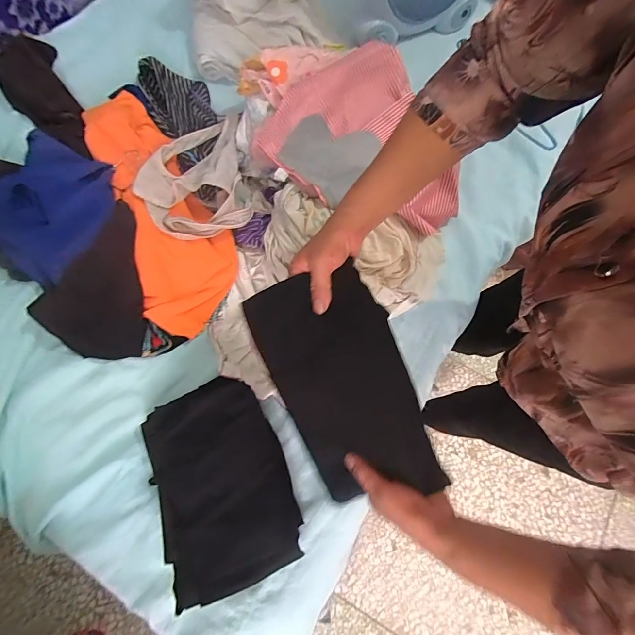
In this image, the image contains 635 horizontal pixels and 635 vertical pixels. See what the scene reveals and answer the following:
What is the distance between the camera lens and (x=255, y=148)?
0.67m

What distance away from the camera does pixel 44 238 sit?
631 millimetres

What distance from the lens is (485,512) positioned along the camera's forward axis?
3.622ft

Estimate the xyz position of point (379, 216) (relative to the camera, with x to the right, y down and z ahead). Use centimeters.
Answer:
(7.2, -11.8, 40.4)

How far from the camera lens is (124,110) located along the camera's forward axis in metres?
0.67

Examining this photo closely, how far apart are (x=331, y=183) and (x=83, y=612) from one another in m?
1.33

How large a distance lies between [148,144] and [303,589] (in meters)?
0.85

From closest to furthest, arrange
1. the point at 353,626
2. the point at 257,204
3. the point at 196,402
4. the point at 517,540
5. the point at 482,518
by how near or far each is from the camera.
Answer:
the point at 517,540, the point at 196,402, the point at 257,204, the point at 353,626, the point at 482,518

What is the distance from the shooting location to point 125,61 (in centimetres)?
88.0

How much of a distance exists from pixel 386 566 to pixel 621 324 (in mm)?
1122

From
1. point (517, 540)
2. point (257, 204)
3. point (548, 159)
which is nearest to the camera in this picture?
point (517, 540)

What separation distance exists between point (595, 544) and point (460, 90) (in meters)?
1.42

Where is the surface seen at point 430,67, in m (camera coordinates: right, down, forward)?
(0.331, -0.732, 1.014)

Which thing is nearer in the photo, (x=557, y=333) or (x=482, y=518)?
(x=557, y=333)

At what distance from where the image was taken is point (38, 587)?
100.1 centimetres

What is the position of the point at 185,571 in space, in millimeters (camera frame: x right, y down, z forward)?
(-187, 362, 492)

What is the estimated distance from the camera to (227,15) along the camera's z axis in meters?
0.80

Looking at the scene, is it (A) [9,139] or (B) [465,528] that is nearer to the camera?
(B) [465,528]

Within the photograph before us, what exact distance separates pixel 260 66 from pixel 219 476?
0.77 metres

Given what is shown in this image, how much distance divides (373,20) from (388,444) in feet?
3.24

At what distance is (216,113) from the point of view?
0.80 m

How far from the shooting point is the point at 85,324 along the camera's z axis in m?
0.61

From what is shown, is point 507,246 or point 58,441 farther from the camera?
point 507,246
